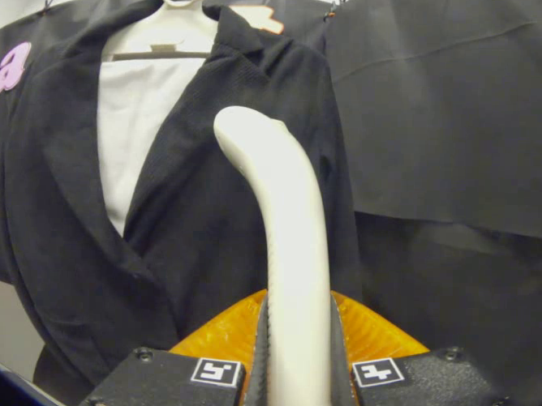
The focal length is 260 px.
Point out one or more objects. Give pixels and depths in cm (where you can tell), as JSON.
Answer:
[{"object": "white hanger", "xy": [180, 16]}, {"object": "dark jacket", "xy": [200, 218], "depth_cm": 22.4}, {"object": "steamer", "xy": [294, 251]}, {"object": "white shirt", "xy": [135, 112], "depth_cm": 20.6}]

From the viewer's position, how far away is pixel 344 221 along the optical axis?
11.51 inches

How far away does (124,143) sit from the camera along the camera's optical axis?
0.680 feet

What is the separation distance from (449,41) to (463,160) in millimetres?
275

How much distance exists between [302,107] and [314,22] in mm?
785

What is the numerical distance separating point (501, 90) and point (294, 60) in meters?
0.330

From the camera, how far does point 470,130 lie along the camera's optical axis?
1.034ft

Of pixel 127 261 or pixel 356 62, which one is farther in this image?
pixel 356 62

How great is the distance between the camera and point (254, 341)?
92 mm

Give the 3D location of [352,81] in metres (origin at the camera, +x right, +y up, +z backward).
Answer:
(0.202, 0.359, -0.580)

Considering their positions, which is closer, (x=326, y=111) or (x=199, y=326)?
(x=199, y=326)

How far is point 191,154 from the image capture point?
209mm

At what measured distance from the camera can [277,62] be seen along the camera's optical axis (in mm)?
244

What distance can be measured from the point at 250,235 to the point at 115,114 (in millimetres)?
185

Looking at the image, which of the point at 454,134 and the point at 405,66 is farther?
the point at 405,66

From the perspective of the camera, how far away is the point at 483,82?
27.2 centimetres

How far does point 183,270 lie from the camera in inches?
8.79

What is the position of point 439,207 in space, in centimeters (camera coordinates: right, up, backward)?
(28.6, -1.2, -38.1)
